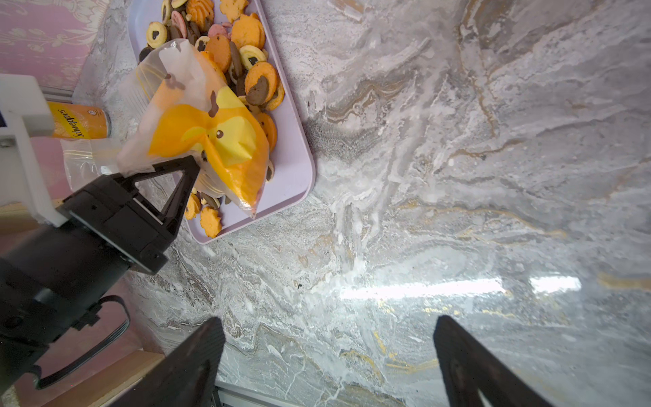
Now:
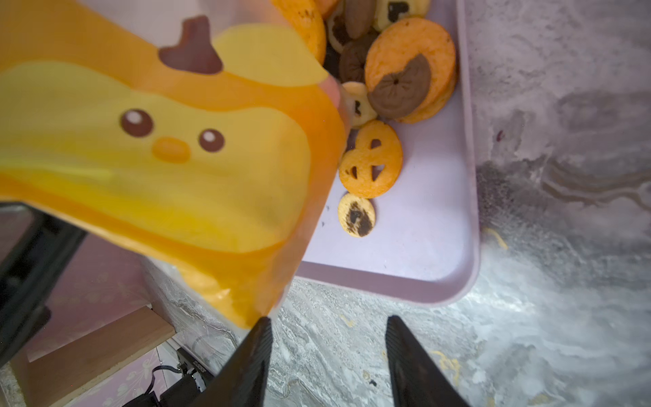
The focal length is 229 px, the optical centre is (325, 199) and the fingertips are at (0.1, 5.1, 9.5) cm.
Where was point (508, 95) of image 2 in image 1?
[306, 85]
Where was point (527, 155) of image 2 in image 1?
[319, 109]
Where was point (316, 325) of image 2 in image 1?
[262, 265]
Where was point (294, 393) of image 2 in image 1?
[261, 339]
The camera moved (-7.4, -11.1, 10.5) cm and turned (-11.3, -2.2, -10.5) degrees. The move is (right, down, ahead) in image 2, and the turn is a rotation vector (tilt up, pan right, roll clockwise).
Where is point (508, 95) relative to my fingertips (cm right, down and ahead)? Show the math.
Same point in image 1: (306, 85)
Lens distortion: small
With the camera's turn undone = (306, 85) rotated by (11.3, 2.2, 10.5) degrees = (341, 21)
Disparity in x = 341 − 508 = -167 px
Pixels from centre = 341 − 325 = 16 px
Depth = (focal length × move right − pixels from centre × move ahead) / disparity = (229 × (-7.4) − 16 × 10.5) / (-167) = (-1694.6 − 168) / (-167) = -1862.6 / (-167) = 11.2 cm
Right of the camera ≈ 9.0 cm
Down from the camera ≈ -4.7 cm
From the fingertips = (right, down, depth) − fingertips = (9.0, -4.7, 11.2) − (0.1, 5.1, 9.5) = (8.9, -9.8, 1.7) cm
Between the fingers? no
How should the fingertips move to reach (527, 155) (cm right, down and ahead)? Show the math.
Same point in image 1: (319, 109)
Lens distortion: small
With the camera's turn undone = (319, 109) rotated by (11.3, 2.2, 10.5) degrees = (350, 53)
Disparity in x = 350 − 527 = -177 px
Pixels from centre = 350 − 325 = 25 px
Depth = (focal length × move right − pixels from centre × move ahead) / disparity = (229 × (-7.4) − 25 × 10.5) / (-177) = (-1694.6 − 262.5) / (-177) = -1957.1 / (-177) = 11.1 cm
Right of the camera = (x − centre x) × depth / focal length = (527 − 325) × 11.1 / 229 = 9.8 cm
Down from the camera = (y − centre y) × depth / focal length = (155 − 199) × 11.1 / 229 = -2.1 cm
From the fingertips = (right, down, depth) − fingertips = (9.8, -2.1, 11.1) − (0.1, 5.1, 9.5) = (9.7, -7.2, 1.6) cm
Between the fingers? no
